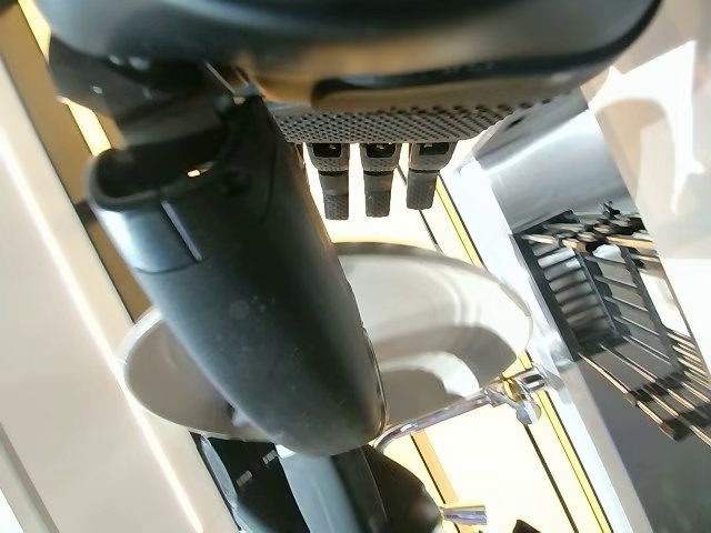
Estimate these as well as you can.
Operator: Report the depth value at pixel (102, 78).
[A] 4.4 centimeters
[B] 3.0 centimeters
Robot: A
Operator: How far away does pixel (387, 136) sit from the point where this was shot?
[A] 8.7 centimeters
[B] 4.8 centimeters
[C] 1.5 centimeters
[D] 2.6 centimeters
Robot: A
Operator: Which one is closer up, pixel (677, 127) or pixel (456, 366)?
[A] pixel (677, 127)
[B] pixel (456, 366)
Robot: A
Operator: Could you estimate how far pixel (88, 50) is from the camera?
[A] 2.1 centimeters
[B] 4.2 centimeters
Robot: B
